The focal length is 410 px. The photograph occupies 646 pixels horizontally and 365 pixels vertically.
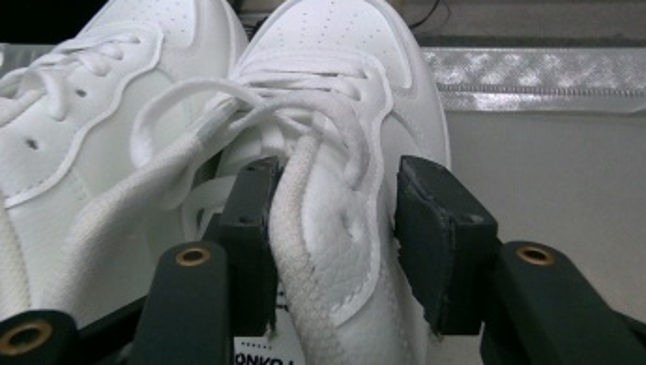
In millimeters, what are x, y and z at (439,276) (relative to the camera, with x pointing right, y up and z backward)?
(21, -17, -76)

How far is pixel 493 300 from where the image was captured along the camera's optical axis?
7.3cm

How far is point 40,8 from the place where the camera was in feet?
3.21

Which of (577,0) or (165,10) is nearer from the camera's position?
(165,10)

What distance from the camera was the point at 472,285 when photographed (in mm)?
75

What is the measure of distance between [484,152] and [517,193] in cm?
2.5

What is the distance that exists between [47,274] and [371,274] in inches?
2.58

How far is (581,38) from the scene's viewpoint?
4.053ft

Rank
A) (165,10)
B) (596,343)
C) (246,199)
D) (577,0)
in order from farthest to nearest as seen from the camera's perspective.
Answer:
(577,0) > (165,10) > (246,199) > (596,343)

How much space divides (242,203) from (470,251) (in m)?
0.04

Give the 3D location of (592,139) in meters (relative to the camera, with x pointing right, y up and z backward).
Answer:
(0.124, 0.020, -0.191)

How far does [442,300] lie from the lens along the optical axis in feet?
0.25

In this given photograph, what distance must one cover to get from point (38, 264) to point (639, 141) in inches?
9.03

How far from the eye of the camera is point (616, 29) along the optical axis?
1.23 metres

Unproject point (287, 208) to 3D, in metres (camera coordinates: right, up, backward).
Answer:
(-0.007, -0.005, -0.081)

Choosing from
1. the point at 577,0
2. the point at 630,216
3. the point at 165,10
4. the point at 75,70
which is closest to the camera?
the point at 75,70

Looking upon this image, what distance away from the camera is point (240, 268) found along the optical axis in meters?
0.07

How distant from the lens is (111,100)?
0.411ft

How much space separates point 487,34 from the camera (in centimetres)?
130.7

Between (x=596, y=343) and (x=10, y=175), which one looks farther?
(x=10, y=175)

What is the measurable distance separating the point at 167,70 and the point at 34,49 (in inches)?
8.36

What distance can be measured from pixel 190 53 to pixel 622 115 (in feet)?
0.67

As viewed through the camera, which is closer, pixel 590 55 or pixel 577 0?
pixel 590 55
